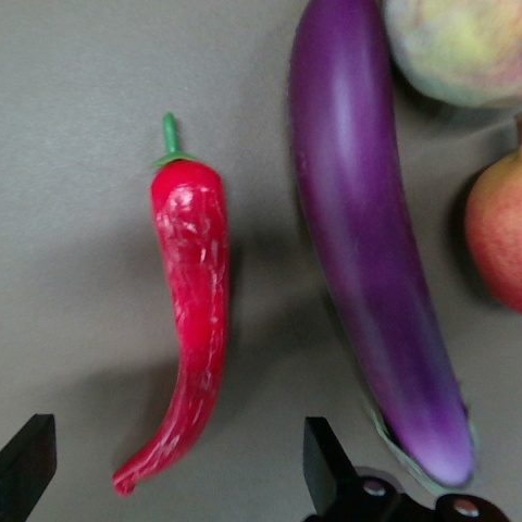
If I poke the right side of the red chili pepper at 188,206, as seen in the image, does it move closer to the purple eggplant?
No.
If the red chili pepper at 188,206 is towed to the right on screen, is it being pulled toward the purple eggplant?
Yes.
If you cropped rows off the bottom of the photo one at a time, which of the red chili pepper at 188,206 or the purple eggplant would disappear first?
The red chili pepper.
